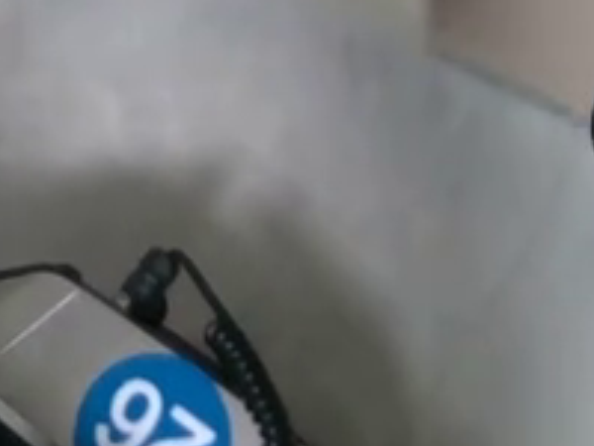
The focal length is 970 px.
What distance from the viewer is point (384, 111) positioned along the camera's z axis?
0.804 meters

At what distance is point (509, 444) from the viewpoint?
759 mm

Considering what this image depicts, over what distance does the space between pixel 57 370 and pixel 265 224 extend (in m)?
0.234

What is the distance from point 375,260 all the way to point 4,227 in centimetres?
34.0

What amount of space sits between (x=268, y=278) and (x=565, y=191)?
9.45 inches

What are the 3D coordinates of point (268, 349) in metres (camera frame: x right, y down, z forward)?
(-0.025, 0.101, 0.803)

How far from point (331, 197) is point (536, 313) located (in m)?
0.179

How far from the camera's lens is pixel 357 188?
80.7cm

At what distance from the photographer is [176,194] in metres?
0.836

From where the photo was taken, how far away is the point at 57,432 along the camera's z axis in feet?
2.126

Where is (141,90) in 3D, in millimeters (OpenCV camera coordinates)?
(-140, -118, 853)

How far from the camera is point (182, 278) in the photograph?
0.699 metres

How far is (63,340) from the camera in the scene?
65.6 centimetres

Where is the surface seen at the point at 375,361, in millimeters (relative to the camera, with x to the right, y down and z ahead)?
(58, 106, 786)

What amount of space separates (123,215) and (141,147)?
0.062 metres

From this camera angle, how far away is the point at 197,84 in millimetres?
843

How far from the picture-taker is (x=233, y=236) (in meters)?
0.821
